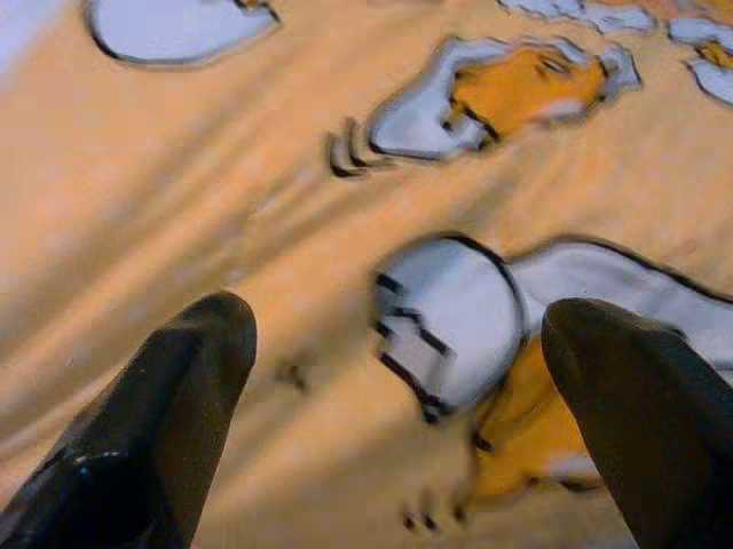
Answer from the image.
Roughly how far is the spot at pixel x=236, y=80 from the spot at pixel x=221, y=82 in the actual scene? Approx. 0.3 in
Compute the depth of the spot at pixel x=236, y=80 in camera coordinates. Approx. 10.3 in
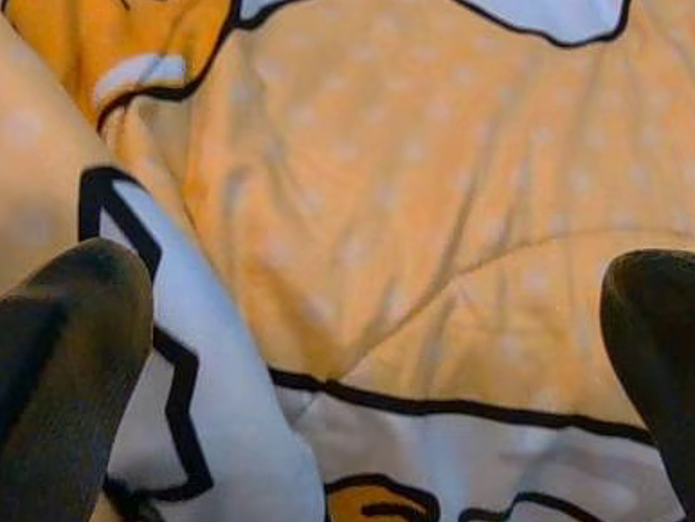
Roughly how far is the spot at pixel x=366, y=323 from the spot at pixel x=326, y=26 in the actual scene? Approx. 5.4 in
Compute the depth of the spot at pixel x=676, y=310 in camera coordinates. Approx. 3.6 in
